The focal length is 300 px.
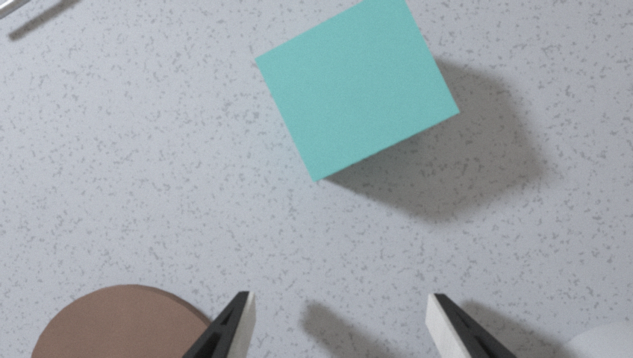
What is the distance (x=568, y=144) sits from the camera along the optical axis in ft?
0.39

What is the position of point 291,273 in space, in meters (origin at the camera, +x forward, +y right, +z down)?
(0.132, -0.011, 0.041)

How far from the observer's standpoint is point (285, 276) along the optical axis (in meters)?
0.13

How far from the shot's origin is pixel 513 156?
0.400 feet

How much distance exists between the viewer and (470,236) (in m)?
0.12

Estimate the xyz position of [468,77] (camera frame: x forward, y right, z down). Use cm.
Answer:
(12.3, 6.2, -4.1)

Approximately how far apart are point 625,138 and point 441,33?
0.269 ft

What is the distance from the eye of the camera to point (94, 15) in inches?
5.40

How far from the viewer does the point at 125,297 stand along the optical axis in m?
0.14

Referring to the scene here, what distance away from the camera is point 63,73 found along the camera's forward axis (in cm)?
13.9

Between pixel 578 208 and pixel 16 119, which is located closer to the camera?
pixel 578 208

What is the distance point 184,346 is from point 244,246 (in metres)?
0.05

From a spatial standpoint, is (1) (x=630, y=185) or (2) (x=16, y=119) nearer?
(1) (x=630, y=185)

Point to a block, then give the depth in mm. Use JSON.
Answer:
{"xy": [356, 85], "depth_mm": 89}

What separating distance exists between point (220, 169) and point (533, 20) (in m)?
0.14

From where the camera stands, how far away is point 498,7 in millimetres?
121

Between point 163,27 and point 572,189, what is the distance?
0.605ft
